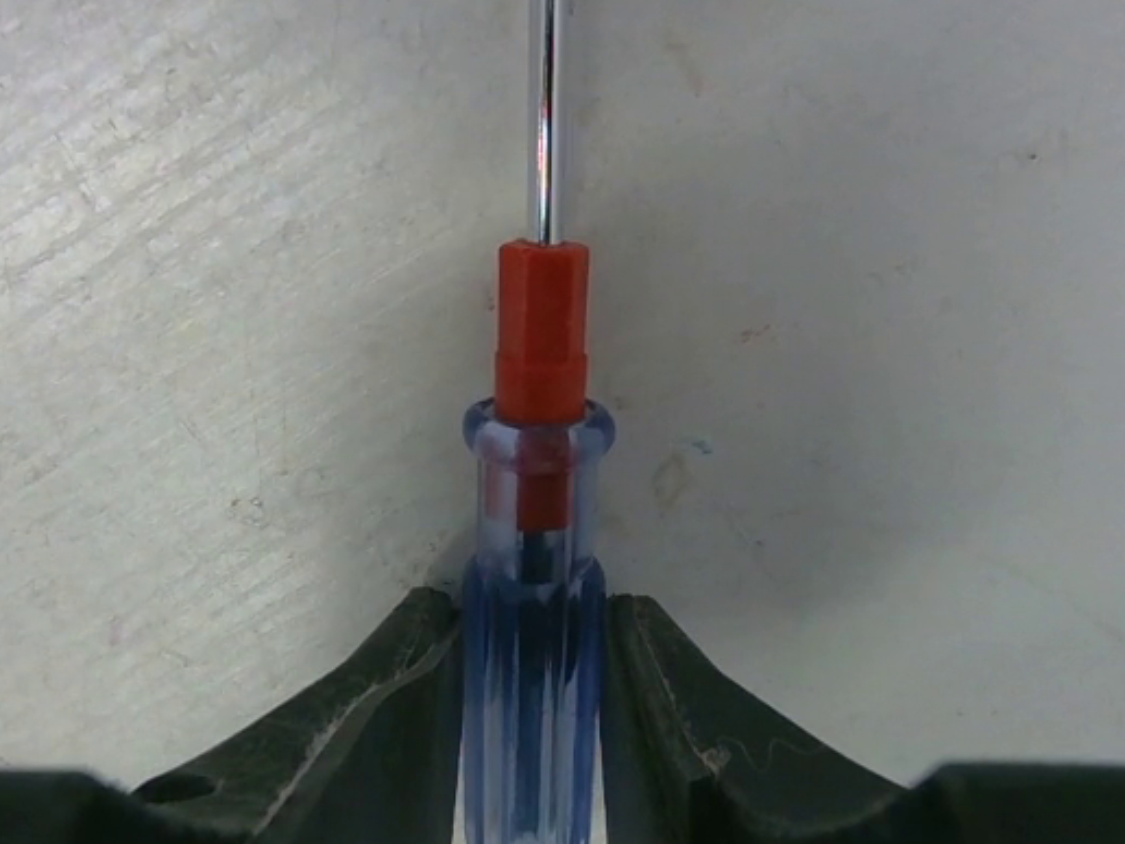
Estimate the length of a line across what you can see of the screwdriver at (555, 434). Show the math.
Real size ≈ 2.1 cm
Edges: (465, 433), (613, 435)
Size in the image = √((613 − 465)² + (435 − 433)²) = 148 px
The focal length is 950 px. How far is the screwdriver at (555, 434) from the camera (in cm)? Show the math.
Distance from the camera = focal length × real size ÷ size in the image = 950 × 2.1 ÷ 148 = 13.5 cm
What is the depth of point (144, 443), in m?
0.14
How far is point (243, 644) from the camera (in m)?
0.15
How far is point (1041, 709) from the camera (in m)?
0.17
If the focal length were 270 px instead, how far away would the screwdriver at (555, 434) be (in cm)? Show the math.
Distance from the camera = focal length × real size ÷ size in the image = 270 × 2.1 ÷ 148 = 3.8 cm
